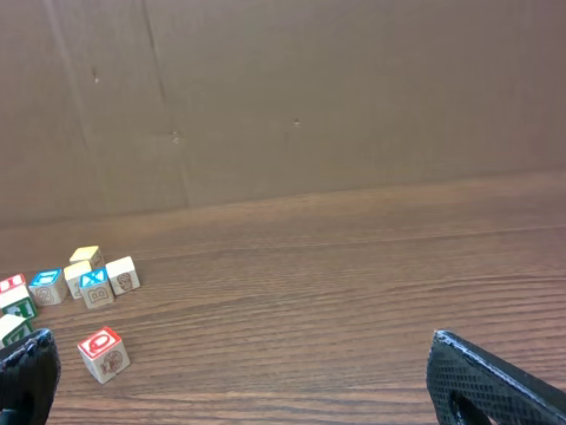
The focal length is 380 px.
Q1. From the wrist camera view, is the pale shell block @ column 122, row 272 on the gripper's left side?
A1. yes

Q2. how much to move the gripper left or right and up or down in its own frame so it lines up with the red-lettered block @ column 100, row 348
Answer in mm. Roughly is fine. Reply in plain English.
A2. The in-plane displacement from the gripper axis to the red-lettered block @ column 100, row 348 amounts to 123 mm left and 177 mm down.

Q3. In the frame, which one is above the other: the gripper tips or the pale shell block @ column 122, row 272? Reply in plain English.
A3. The pale shell block @ column 122, row 272 appears above the gripper tips in the frame.

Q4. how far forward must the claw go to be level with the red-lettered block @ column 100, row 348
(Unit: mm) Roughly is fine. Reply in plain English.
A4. The approach depth from the fingertips to the red-lettered block @ column 100, row 348 is about 180 mm.

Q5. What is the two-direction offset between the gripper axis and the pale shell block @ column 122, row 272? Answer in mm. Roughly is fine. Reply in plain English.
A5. In the gripper frame, pointing the fingers straight at the pale shell block @ column 122, row 272 calls for a shift of 140 mm left and 179 mm down.

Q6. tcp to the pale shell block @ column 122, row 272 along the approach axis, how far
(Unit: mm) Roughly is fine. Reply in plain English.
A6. In the gripper's forward direction, the gap from the tips to the pale shell block @ column 122, row 272 measures 302 mm.

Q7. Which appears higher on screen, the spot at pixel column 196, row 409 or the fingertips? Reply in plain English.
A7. In the camera image, the fingertips appear higher than the spot at pixel column 196, row 409.

